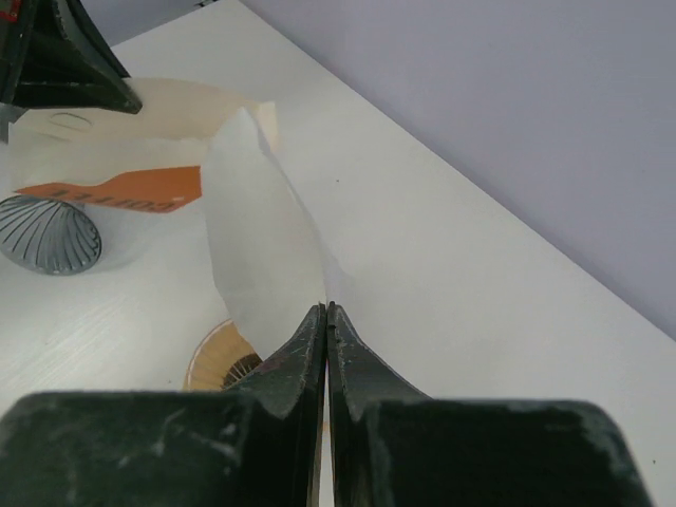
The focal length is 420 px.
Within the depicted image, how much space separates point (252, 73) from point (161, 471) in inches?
29.26

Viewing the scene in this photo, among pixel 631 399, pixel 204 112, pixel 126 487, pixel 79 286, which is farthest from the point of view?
pixel 631 399

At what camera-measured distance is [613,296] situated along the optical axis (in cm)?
59.1

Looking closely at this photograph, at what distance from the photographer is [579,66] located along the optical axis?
449 mm

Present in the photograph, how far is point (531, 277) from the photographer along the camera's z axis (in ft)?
1.92

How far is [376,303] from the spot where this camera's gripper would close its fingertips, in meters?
0.39

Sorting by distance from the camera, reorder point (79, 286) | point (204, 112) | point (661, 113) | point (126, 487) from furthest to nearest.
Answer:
point (79, 286)
point (661, 113)
point (204, 112)
point (126, 487)

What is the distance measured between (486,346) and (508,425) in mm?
536

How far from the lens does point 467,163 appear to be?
0.64 metres

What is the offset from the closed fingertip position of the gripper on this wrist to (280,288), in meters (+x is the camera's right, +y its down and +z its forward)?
(-0.020, -0.007, 0.019)

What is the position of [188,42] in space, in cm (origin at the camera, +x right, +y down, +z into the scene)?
(-25.5, -36.5, 69.9)

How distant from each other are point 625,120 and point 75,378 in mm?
664

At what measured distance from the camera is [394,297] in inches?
21.30

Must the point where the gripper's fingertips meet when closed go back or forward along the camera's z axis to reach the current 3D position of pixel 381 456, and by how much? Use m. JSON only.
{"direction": "back", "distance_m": 0.117}

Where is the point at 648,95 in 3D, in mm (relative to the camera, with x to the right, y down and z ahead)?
(321, -167, 423)

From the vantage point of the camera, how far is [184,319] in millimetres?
488

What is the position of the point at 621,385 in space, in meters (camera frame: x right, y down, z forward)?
(0.368, 0.166, 0.530)

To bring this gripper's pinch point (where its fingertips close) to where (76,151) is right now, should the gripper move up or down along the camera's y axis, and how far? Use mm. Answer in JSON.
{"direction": "up", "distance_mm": 90}

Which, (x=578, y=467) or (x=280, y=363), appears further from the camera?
(x=280, y=363)

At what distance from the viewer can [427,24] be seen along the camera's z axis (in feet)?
1.79

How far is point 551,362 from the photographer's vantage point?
1.740ft

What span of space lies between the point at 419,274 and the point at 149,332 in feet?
1.13

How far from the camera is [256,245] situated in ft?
0.56

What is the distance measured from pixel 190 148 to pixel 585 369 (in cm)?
53.9

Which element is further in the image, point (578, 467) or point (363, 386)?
point (363, 386)

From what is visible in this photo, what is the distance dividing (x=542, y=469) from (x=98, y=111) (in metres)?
0.32

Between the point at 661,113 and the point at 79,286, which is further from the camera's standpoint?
the point at 79,286
